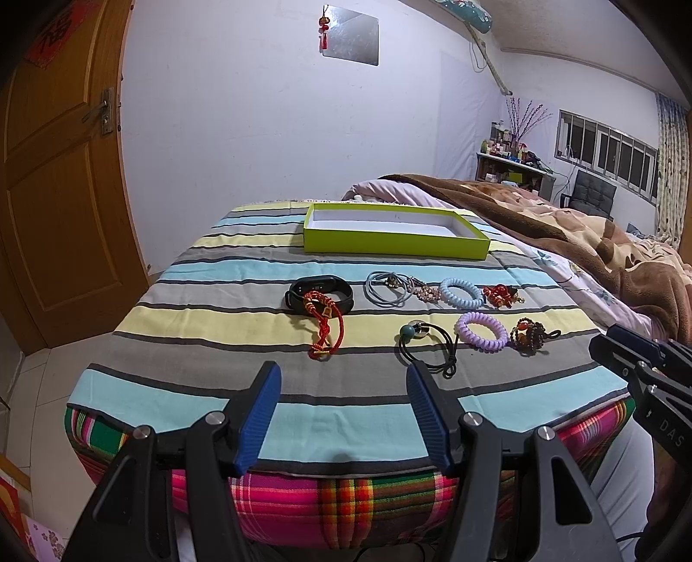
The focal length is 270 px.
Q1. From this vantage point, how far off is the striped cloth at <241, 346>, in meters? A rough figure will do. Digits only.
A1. 0.21

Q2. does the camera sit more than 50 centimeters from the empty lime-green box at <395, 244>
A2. no

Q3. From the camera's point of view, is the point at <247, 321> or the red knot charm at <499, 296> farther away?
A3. red knot charm at <499, 296>

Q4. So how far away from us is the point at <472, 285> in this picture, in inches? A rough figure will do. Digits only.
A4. 11

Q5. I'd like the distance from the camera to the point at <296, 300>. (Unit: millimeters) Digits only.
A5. 243

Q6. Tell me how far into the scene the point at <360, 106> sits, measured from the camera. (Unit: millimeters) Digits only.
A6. 1281

